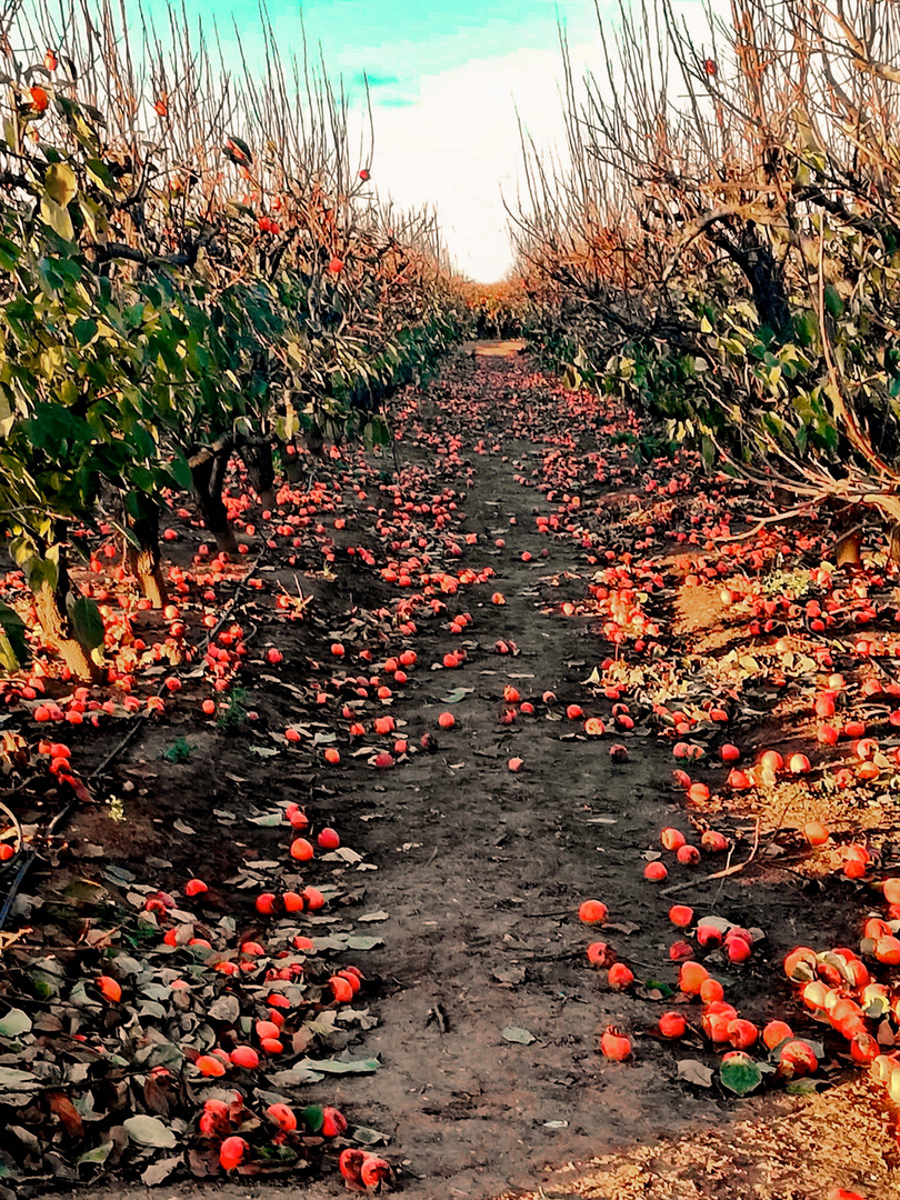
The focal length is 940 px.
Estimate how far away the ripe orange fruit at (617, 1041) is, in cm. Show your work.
Endpoints: (614, 1025), (614, 1061)
Actual size ~ 11.8 cm
Apparent size = 1061 - 1025 = 36 px
Distance from the camera = focal length * actual size / apparent size = 940 * 11.8 / 36 = 308.1 cm
